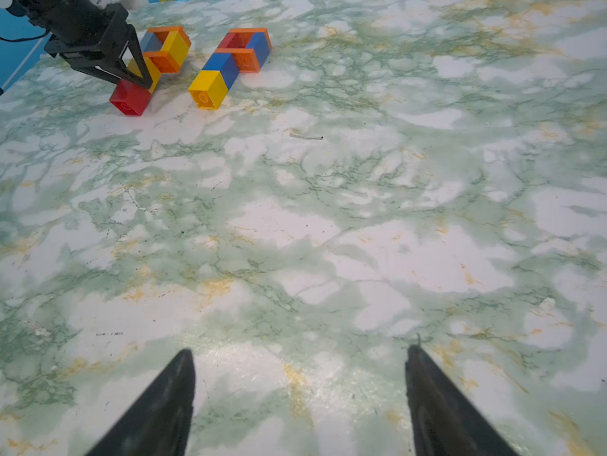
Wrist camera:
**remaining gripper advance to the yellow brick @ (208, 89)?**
That'd be 0.356 metres.

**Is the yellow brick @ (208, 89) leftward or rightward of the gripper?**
My answer: left.

